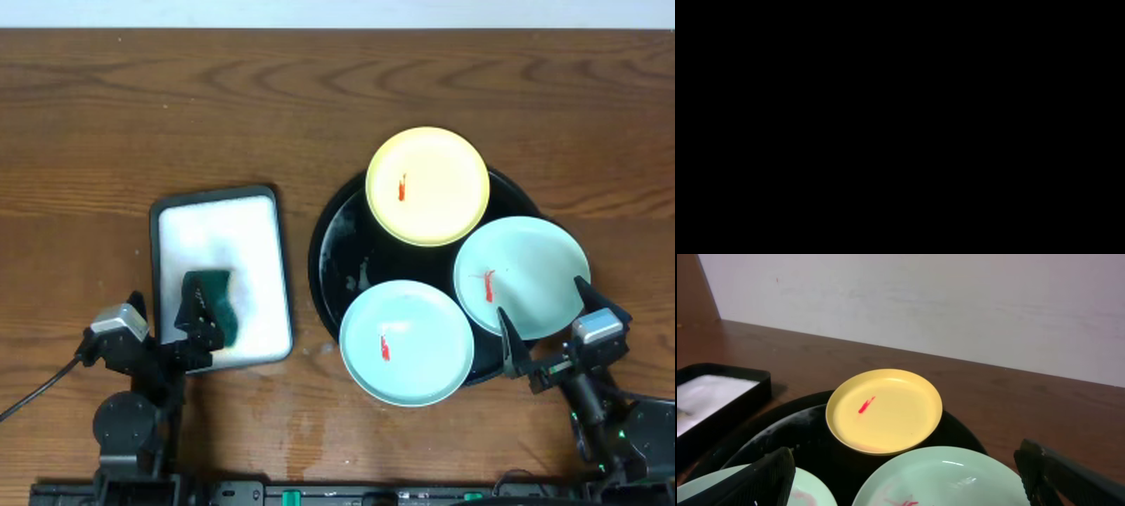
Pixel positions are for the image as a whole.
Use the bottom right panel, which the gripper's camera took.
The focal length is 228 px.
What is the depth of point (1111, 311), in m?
0.45
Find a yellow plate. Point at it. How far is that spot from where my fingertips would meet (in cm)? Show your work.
Where the fingertips would meet: at (898, 462), depth ≈ 9.5 cm
Yellow plate: at (885, 411), depth ≈ 37.0 cm
Forward = object depth − fingertip depth = 37.0 − 9.5 = 27.5 cm
Right of the fingertips ≈ -2.2 cm
Down from the fingertips ≈ 1.8 cm
Straight-line distance = √(forward² + right² + down²) = √(27.5² + (-2.2)² + 1.8²) = 27.6 cm
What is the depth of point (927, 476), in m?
0.28
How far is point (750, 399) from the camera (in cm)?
38.1
